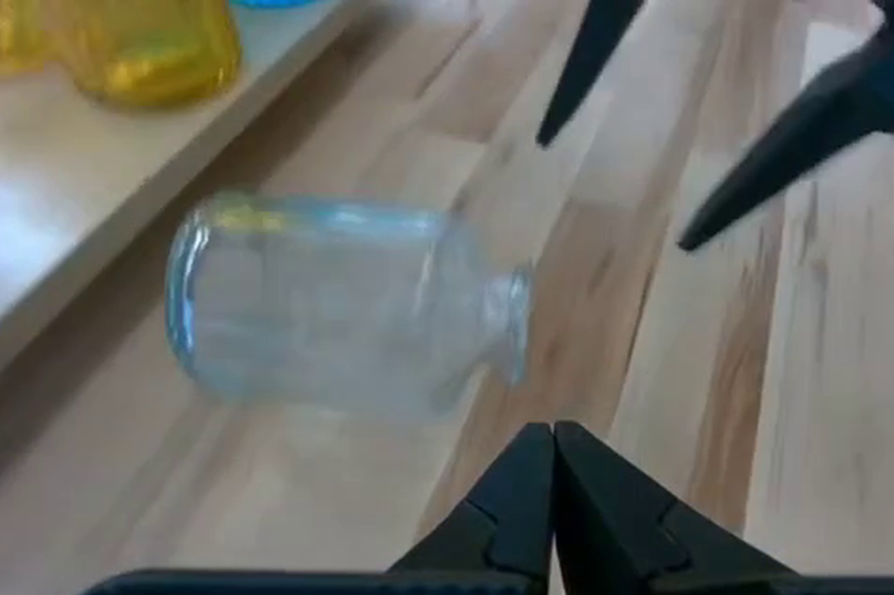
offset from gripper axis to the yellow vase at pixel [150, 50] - 13 centimeters left and 8 centimeters up.
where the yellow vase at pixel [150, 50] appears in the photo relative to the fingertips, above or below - Above.
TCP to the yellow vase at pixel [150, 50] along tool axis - 13 centimeters.
